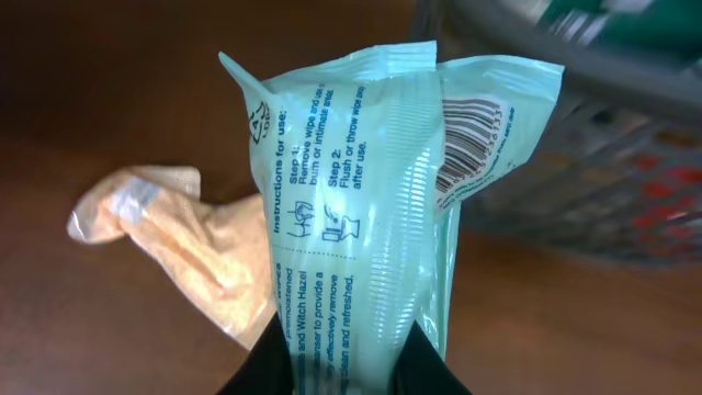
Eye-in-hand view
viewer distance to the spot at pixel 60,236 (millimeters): 331
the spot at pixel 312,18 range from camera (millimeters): 505
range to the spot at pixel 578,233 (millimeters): 353
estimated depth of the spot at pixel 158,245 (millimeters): 323
